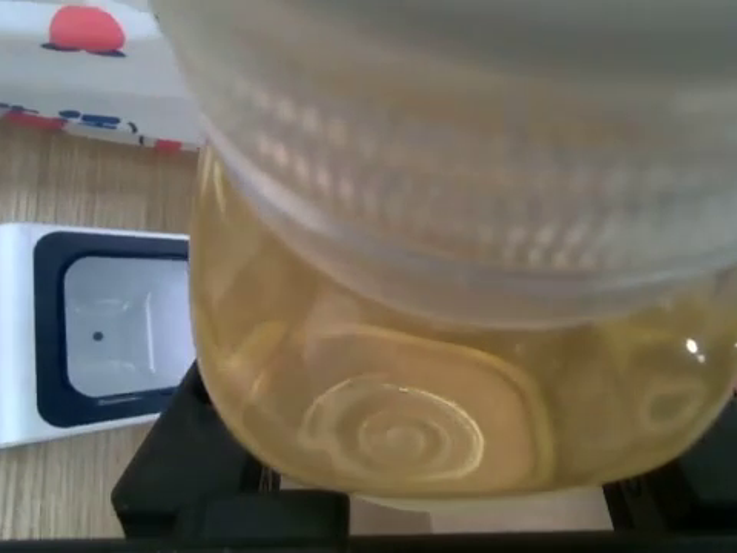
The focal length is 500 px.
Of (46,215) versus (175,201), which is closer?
(46,215)

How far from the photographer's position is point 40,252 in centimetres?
22.3

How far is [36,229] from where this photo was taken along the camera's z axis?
0.224 metres

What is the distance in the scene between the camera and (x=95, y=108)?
25.0 cm

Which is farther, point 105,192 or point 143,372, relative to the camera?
point 105,192

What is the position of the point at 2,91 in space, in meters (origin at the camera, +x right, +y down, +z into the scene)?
(-0.161, -0.082, 0.222)

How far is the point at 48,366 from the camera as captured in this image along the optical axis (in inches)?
8.45

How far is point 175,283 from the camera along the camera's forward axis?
26.5 cm

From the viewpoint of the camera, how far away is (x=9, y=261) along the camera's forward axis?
217 mm

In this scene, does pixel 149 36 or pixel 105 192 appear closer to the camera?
pixel 149 36

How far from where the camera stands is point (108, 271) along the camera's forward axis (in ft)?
0.797

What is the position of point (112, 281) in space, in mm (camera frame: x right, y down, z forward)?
(-123, 2, 244)

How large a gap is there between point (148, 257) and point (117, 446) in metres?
0.113

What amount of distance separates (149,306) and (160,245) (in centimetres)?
3.2

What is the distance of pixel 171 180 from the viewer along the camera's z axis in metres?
0.356

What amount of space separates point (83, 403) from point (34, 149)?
0.513 ft

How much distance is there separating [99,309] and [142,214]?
11.3cm

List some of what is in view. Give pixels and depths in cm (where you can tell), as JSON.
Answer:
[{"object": "bottle", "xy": [505, 263]}, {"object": "scanner", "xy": [65, 332], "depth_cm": 22.2}]
